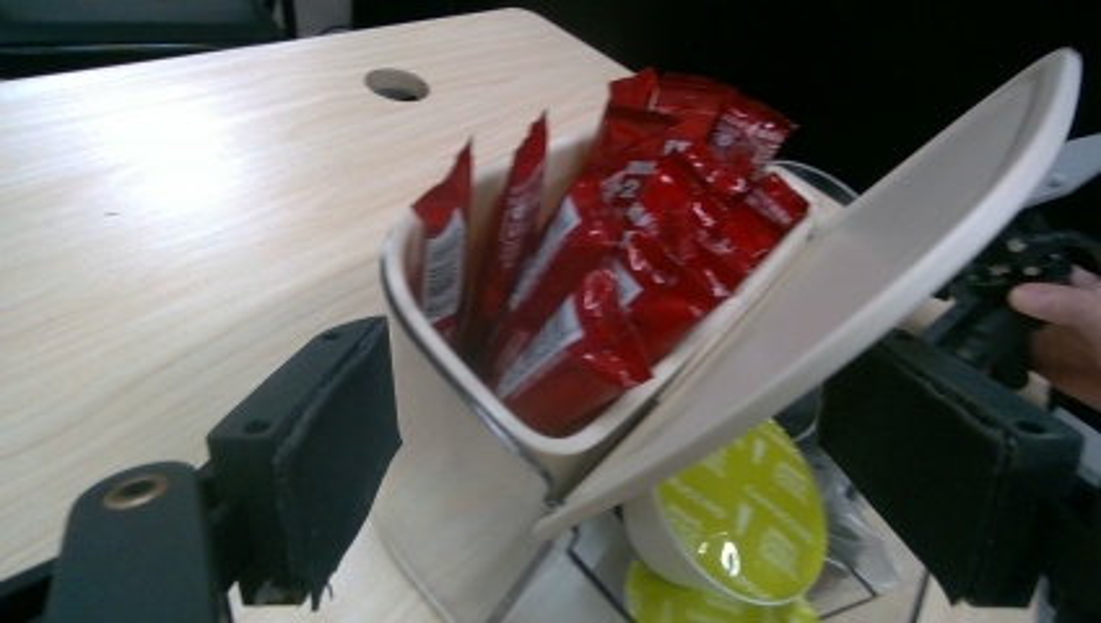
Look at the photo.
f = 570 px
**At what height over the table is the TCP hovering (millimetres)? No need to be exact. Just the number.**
147

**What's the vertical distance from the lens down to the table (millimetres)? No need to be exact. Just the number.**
230

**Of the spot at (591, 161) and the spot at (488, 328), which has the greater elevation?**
spot at (591, 161)

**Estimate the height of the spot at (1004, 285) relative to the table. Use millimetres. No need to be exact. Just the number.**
82

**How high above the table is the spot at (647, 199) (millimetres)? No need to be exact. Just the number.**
139

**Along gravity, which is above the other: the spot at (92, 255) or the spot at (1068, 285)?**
spot at (1068, 285)

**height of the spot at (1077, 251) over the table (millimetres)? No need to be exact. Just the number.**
115

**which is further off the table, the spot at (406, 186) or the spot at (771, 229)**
spot at (771, 229)

